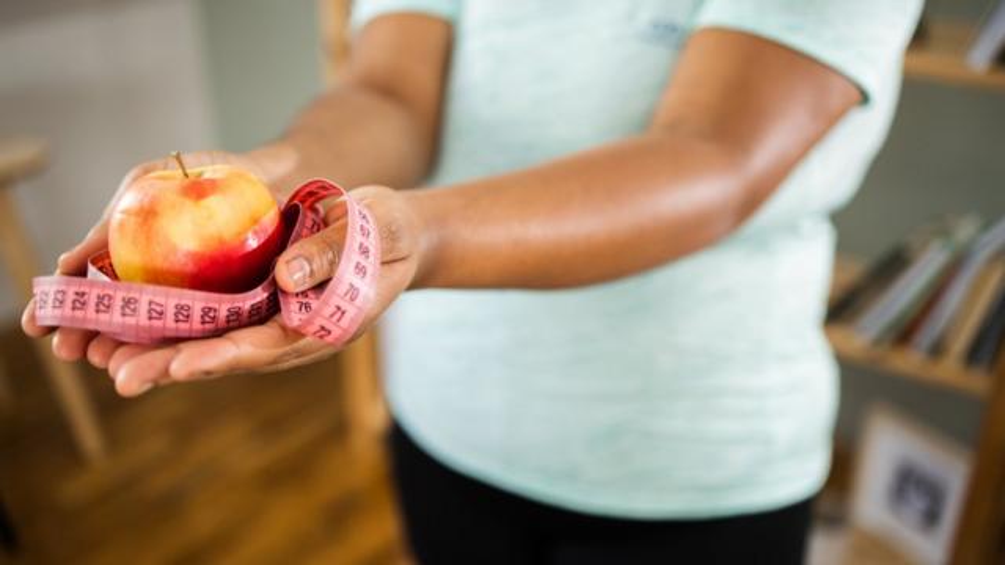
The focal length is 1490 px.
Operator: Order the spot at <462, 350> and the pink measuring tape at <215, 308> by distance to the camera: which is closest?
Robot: the pink measuring tape at <215, 308>
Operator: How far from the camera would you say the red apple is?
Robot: 62.5 cm
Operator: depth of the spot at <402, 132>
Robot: 76.7 cm
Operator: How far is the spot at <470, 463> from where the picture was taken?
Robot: 80.2 cm
